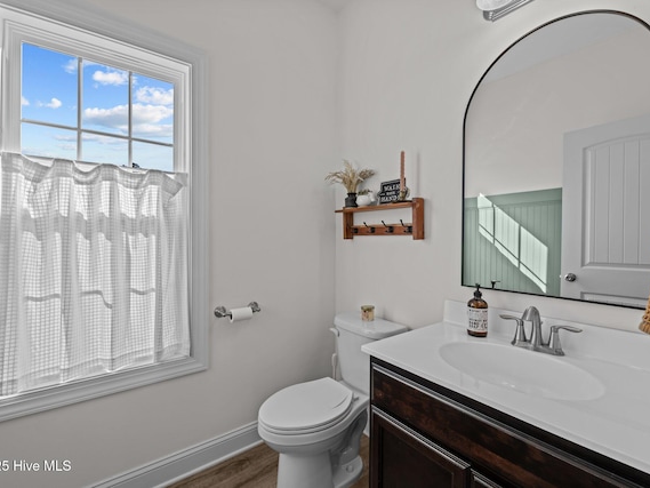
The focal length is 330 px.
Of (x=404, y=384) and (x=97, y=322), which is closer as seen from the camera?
(x=404, y=384)

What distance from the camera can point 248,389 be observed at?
1.93 m

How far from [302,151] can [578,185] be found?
1.48 metres

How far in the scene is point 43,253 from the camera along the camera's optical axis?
53.4 inches

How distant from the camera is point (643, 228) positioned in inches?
40.7

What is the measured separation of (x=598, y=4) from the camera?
1.13 metres

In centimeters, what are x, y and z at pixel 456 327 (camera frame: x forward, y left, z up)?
(147, -59, -38)

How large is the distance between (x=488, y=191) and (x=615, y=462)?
1.05m

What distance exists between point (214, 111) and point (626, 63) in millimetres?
1754

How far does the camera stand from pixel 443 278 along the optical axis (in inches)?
63.5

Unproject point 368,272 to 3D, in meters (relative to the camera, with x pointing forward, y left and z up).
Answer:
(2.04, -0.27, -0.18)

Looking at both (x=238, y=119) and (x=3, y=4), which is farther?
(x=238, y=119)

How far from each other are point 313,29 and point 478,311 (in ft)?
6.58

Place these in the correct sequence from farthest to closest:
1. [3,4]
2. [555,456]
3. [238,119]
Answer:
1. [238,119]
2. [3,4]
3. [555,456]

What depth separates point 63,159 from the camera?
1390 mm

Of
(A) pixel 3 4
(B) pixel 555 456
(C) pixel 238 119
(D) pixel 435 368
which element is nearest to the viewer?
(B) pixel 555 456

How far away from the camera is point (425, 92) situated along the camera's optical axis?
1695 mm

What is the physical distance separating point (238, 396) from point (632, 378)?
5.76ft

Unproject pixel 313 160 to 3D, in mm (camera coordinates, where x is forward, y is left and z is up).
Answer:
(2174, 74, 551)

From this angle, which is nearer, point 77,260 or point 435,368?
point 435,368

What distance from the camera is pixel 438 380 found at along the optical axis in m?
0.96

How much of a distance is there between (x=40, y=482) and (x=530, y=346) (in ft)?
6.54

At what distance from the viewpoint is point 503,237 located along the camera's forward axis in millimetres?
1388
